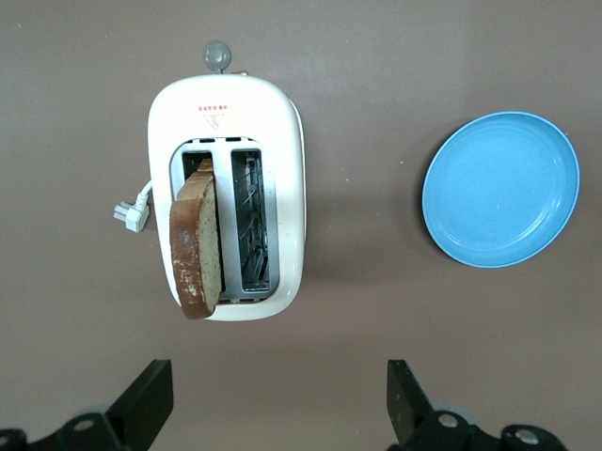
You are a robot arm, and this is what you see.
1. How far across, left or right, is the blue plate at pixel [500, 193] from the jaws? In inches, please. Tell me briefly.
Around 10.5 inches to the right.
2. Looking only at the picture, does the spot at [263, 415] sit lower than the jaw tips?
Yes.
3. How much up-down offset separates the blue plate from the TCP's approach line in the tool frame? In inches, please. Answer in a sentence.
Move 3.2 inches up.
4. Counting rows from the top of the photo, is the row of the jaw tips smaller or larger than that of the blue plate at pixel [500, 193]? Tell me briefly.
The row number is larger for the jaw tips.
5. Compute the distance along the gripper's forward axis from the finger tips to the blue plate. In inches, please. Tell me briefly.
Estimated 12.5 inches.
